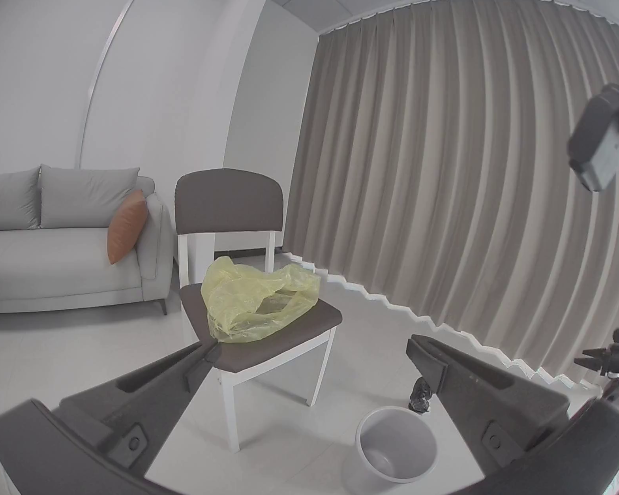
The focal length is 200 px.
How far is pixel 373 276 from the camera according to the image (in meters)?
1.702

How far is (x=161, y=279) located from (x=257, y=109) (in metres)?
1.803

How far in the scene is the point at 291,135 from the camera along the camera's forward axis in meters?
2.147

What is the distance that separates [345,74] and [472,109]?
133.0 centimetres

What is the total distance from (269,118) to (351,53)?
1141 mm

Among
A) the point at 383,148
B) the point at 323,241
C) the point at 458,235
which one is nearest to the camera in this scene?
the point at 458,235

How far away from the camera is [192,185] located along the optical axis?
1.797ft

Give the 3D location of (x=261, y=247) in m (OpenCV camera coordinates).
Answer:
(-0.539, 0.000, 2.278)

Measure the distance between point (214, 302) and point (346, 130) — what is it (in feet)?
6.325

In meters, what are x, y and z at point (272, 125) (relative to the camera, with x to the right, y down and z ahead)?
(-0.391, -1.292, 1.947)

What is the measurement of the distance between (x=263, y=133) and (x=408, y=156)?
142.5 cm

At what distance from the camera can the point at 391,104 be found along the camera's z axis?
1.474m

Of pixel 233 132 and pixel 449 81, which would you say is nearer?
pixel 449 81

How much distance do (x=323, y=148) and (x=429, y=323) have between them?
1888 millimetres

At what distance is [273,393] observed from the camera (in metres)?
0.716

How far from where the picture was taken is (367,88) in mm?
1567

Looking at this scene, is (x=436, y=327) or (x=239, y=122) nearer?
(x=436, y=327)

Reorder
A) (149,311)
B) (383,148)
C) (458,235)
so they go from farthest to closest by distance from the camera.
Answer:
(383,148), (458,235), (149,311)

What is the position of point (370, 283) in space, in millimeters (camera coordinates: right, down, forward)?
(532, 312, 1732)

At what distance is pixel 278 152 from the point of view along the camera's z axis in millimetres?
2109

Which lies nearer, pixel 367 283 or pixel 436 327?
pixel 436 327

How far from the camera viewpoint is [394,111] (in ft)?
4.884

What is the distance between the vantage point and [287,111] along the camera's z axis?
2000mm
